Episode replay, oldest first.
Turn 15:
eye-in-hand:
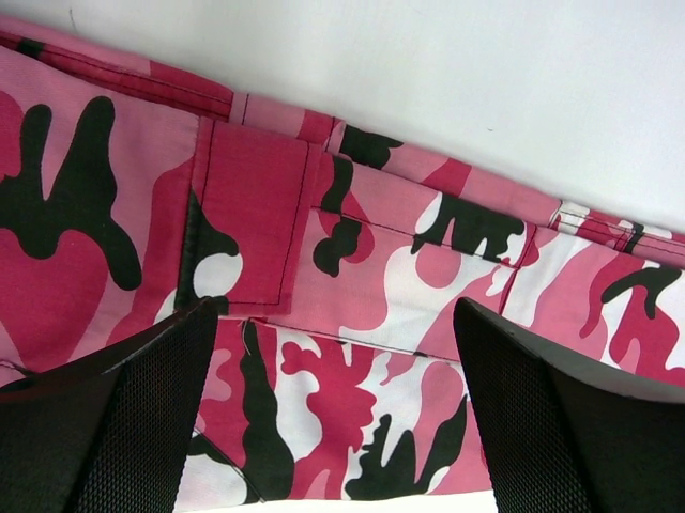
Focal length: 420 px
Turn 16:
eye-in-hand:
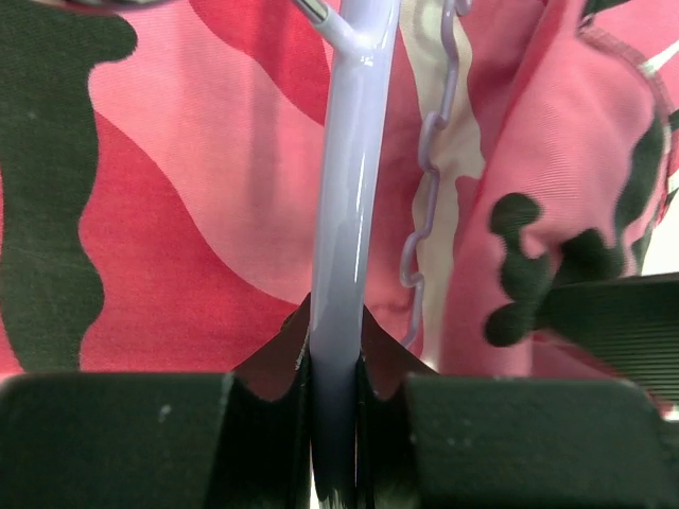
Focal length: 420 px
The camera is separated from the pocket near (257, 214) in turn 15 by 8.8 inches.
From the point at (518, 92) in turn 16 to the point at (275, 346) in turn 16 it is 4.5 inches.
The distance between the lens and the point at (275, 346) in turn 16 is 3.9 inches.
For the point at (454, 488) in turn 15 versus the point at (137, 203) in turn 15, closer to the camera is the point at (137, 203) in turn 15.
